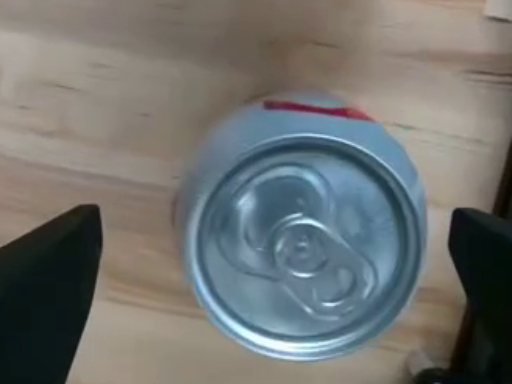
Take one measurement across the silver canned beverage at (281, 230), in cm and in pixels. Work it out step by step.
True size: about 5.6 cm
Endpoints: (184, 250), (425, 202)
Apparent size = sqrt((425 - 184)^2 + (250 - 202)^2) = 246 px
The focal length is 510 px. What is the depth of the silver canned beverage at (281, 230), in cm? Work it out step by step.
Distance = focal length * true size / apparent size = 510 * 5.6 / 246 = 11.6 cm
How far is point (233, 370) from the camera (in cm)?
25.6
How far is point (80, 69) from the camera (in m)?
0.231
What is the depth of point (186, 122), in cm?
23.4
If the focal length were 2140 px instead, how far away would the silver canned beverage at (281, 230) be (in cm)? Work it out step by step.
Distance = focal length * true size / apparent size = 2140 * 5.6 / 246 = 48.7 cm
